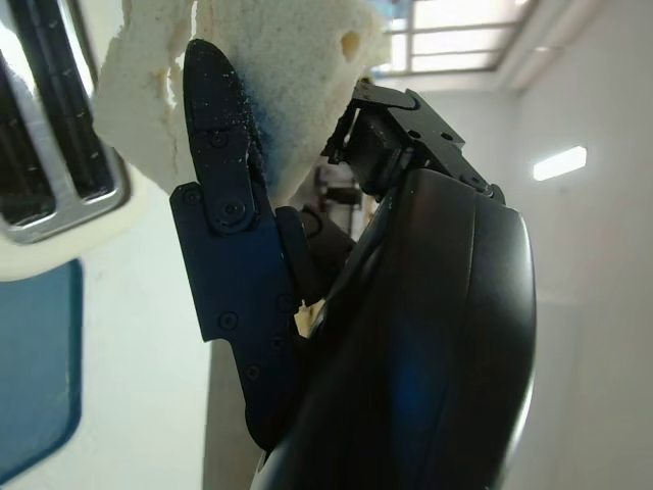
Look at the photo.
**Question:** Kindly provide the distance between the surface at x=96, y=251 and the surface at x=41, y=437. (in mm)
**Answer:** 209 mm

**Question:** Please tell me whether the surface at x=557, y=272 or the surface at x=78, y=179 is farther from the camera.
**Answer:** the surface at x=557, y=272

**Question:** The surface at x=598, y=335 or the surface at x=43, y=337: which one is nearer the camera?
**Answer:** the surface at x=43, y=337

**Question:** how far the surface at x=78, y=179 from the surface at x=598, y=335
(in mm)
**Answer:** 3849 mm

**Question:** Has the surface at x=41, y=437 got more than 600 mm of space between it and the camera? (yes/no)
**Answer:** no

